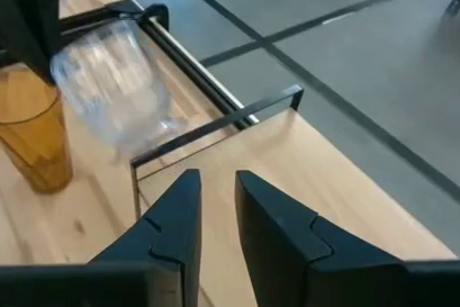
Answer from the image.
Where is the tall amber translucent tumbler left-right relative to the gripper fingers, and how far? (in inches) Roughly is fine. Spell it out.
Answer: Left nine inches
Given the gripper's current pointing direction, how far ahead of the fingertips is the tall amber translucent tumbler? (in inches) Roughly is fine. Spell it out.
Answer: Thirteen inches
